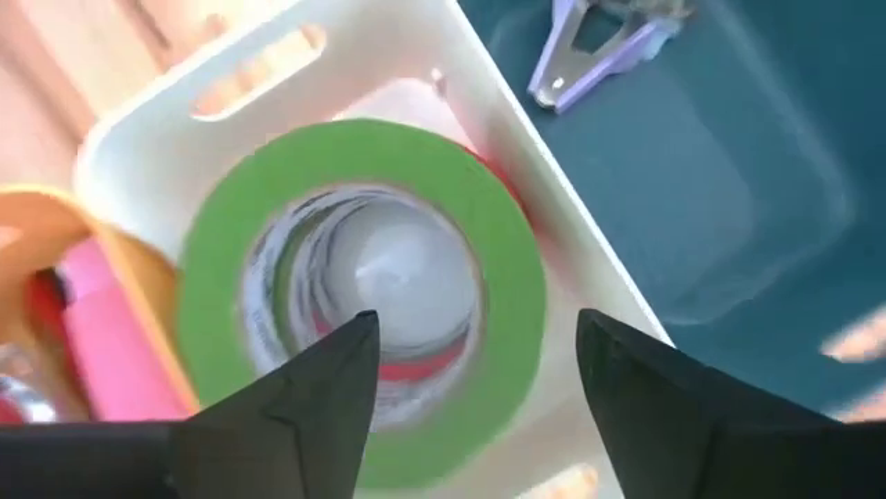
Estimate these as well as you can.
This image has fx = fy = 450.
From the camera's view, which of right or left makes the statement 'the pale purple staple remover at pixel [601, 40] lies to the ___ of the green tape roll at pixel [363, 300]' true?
right
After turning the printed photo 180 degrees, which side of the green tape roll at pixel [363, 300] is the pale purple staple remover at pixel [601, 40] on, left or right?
left
